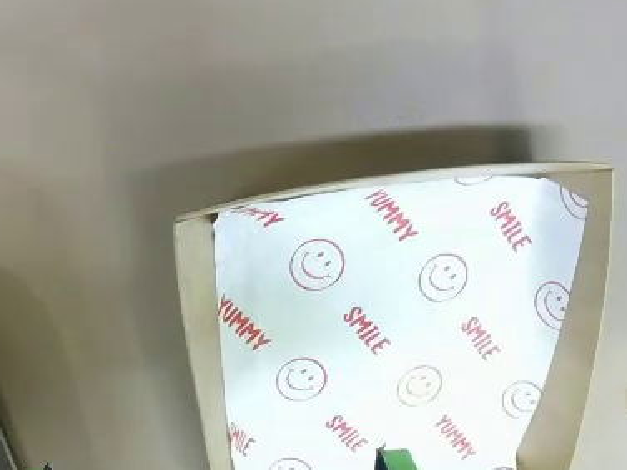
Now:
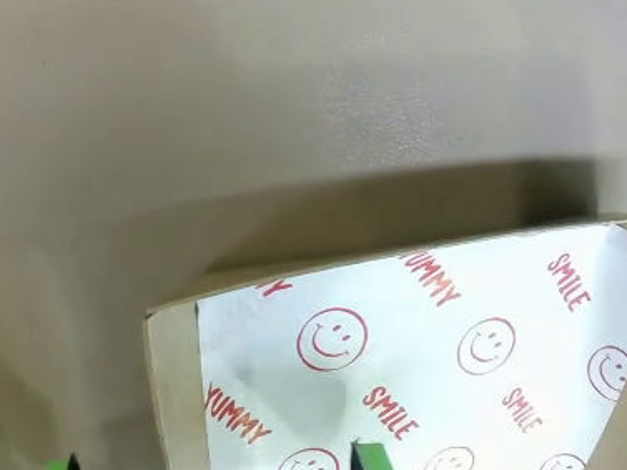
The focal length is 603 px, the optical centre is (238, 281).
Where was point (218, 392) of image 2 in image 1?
[229, 303]
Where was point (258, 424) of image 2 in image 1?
[260, 333]
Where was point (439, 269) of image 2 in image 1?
[399, 210]
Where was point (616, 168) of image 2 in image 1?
[547, 134]
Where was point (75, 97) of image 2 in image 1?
[128, 76]
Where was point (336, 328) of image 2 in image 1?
[320, 255]
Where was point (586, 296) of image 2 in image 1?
[527, 239]
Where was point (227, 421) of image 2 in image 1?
[235, 328]
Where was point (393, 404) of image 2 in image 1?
[368, 322]
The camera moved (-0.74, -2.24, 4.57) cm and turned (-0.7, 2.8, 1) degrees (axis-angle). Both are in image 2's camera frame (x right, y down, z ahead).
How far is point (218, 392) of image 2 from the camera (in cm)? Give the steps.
Same point in image 1: (229, 303)
Lens distortion: small
Without the rotation = (229, 303) rotated by (0.7, -2.8, -1) degrees = (200, 296)
Parallax in y = 296 - 392 = -96 px
Pixels from centre = 296 - 281 = 15 px
Depth = (focal length × move down - pixels from centre × move ahead) / parallax = (603 × (-2.24) - 15 × 4.57) / (-96) = (-1350.72 - 68.55) / (-96) = -1419.27 / (-96) = 14.8 cm
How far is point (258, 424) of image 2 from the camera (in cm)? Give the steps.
Same point in image 1: (260, 333)
Lens distortion: small
Without the rotation = (260, 333) rotated by (0.7, -2.8, -1) degrees = (231, 325)
Parallax in y = 325 - 424 = -99 px
Pixels from centre = 325 - 281 = 44 px
Depth = (focal length × move down - pixels from centre × move ahead) / parallax = (603 × (-2.24) - 44 × 4.57) / (-99) = (-1350.72 - 201.08) / (-99) = -1551.8 / (-99) = 15.7 cm
